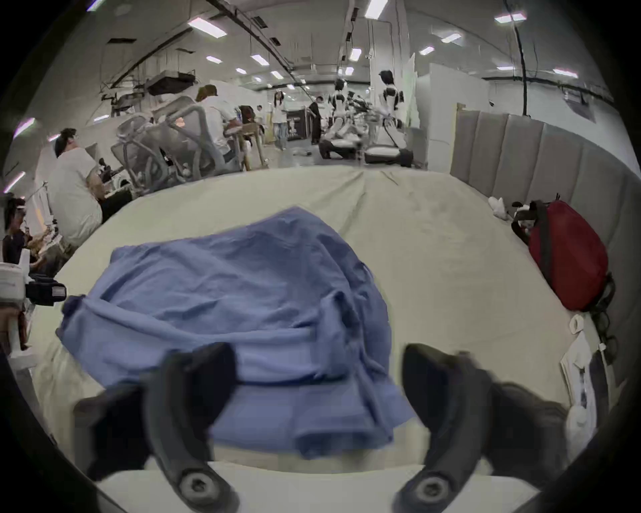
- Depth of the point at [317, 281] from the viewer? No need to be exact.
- 217 millimeters
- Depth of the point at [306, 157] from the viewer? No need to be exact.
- 3548 millimeters
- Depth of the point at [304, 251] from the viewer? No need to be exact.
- 239 millimeters
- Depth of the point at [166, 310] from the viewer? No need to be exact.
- 198 millimeters
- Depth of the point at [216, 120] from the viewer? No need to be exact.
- 1037 millimeters
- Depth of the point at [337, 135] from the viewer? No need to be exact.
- 3204 millimeters
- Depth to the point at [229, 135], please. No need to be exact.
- 1178 millimeters
